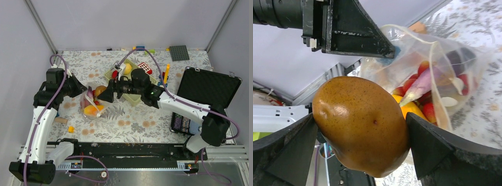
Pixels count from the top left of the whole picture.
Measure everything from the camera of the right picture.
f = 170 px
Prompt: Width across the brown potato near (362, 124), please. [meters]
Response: Just about 0.057 meters.

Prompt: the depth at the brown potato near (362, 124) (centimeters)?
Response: Somewhere near 10.9 centimeters.

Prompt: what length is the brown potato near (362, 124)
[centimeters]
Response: 8.0 centimeters, roughly.

